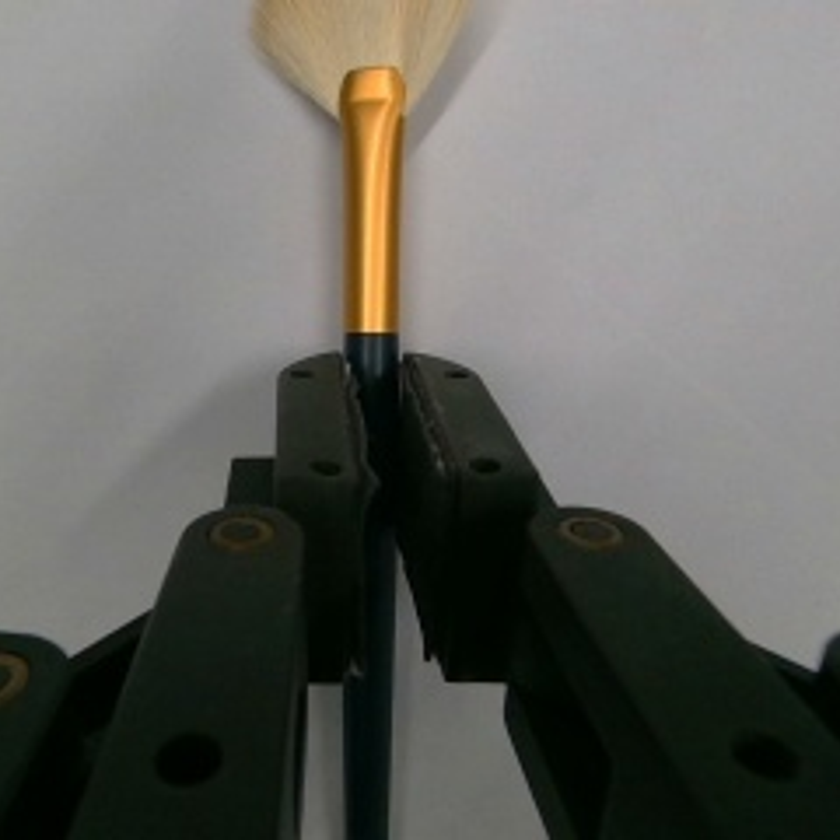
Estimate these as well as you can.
> How long do you think the gold ferrule is?
Approximately 3.3 centimetres.
> How far does the brush lie from the point of view of this shot?
Approximately 9.5 centimetres.
> What's the distance from my viewpoint to the gold ferrule?
Approximately 9.4 centimetres.
